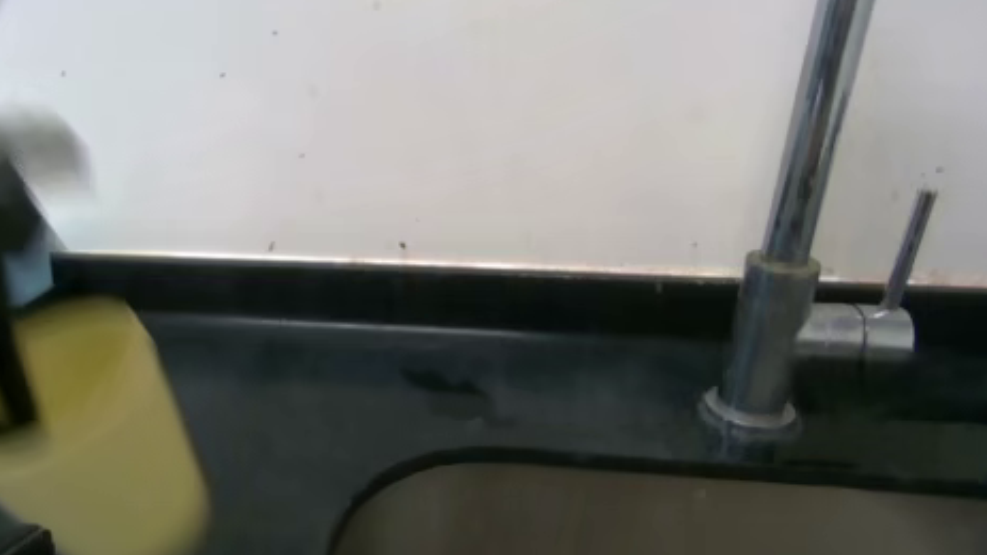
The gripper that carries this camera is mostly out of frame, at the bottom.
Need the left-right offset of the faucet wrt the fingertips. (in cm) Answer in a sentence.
Relative to the jaws, the side-to-side position of the faucet is 20.3 centimetres right.
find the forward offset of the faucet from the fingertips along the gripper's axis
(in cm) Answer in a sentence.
The along-axis distance from the fingertips to the faucet works out to 25.5 centimetres.
